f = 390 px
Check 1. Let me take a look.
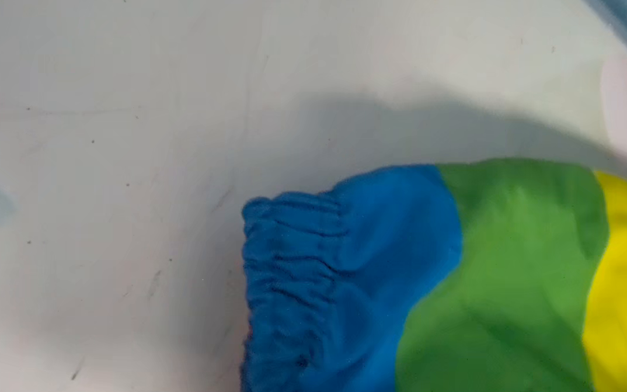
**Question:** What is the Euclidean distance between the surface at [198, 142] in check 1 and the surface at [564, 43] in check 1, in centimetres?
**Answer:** Around 17.4 cm, point to point.

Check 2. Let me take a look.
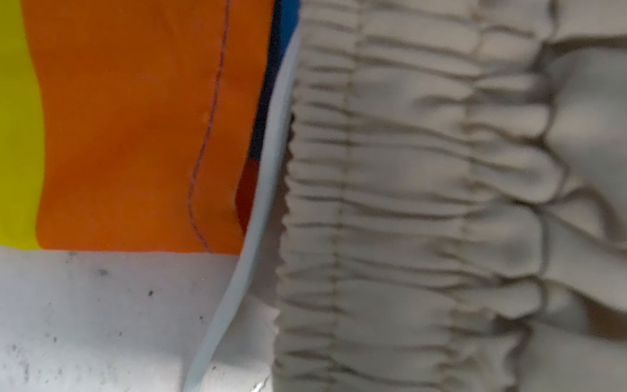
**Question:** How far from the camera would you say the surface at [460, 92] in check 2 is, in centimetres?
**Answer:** The camera is 7.9 cm from the surface at [460, 92] in check 2.

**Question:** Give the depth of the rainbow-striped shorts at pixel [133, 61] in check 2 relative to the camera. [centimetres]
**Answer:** I'd estimate 8.0 cm.

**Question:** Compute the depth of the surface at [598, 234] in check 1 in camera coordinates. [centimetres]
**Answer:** Maybe 15.8 cm.

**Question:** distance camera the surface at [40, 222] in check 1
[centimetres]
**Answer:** Roughly 10.6 cm.

